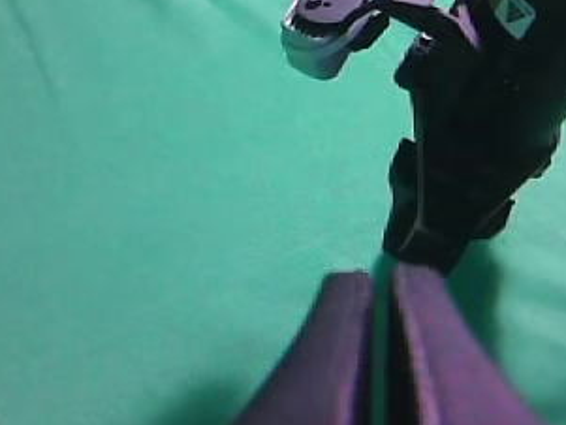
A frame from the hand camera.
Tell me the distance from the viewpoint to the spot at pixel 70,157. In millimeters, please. 540
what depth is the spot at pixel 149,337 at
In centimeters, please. 45.3
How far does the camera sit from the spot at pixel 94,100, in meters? 0.570
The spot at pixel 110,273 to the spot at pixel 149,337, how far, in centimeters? 4.6
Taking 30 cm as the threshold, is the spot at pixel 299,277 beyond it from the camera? Yep.
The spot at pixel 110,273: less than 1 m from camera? Yep.
